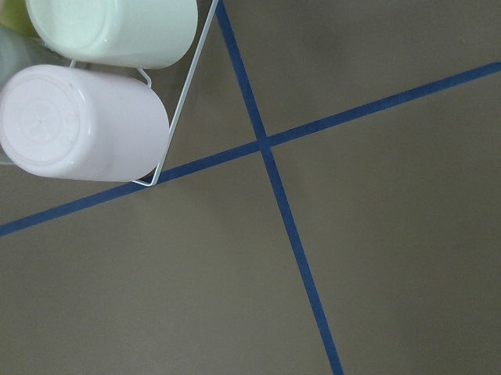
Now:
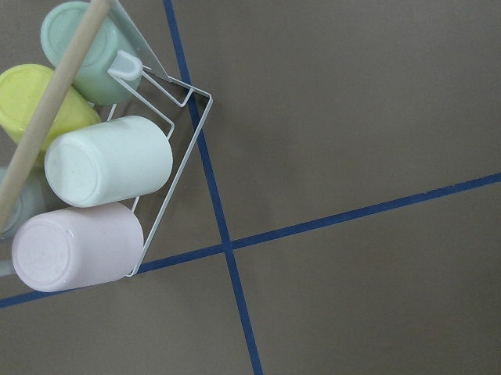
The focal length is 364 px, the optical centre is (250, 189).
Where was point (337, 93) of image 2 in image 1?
out of view
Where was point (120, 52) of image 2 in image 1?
out of view
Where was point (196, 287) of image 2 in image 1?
[229, 194]
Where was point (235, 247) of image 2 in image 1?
[273, 143]
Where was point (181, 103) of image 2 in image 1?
out of view
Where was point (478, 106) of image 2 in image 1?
out of view
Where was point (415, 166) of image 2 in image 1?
[487, 29]
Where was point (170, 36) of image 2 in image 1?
out of view
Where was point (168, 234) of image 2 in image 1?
[190, 134]
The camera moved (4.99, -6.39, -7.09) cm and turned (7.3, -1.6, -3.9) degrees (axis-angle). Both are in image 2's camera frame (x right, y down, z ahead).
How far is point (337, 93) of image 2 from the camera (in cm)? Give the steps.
Match in image 1: out of view, so can't triangulate
Estimated depth ≈ 42.5 cm
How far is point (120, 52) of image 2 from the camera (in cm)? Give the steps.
Match in image 1: out of view, so can't triangulate
Estimated depth ≈ 28.0 cm
